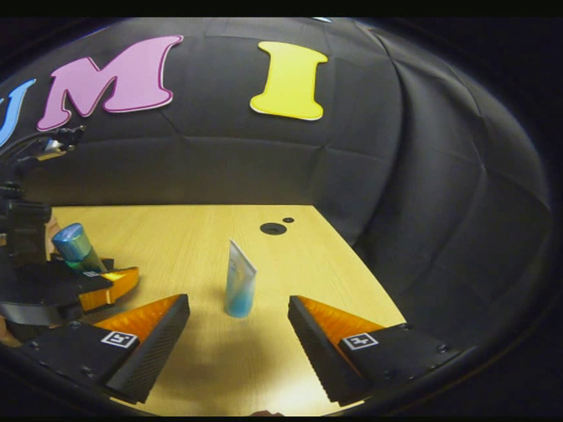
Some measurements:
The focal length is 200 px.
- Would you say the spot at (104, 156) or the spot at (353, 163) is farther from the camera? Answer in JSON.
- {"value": "spot at (353, 163)"}
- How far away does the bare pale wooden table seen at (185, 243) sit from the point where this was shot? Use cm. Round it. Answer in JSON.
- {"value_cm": 29}
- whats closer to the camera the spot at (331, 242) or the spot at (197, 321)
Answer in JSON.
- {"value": "spot at (197, 321)"}
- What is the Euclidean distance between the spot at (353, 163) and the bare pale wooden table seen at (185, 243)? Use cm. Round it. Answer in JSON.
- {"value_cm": 48}
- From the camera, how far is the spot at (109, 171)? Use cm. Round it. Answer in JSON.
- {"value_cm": 33}
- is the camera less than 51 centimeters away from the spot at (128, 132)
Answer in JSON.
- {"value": true}
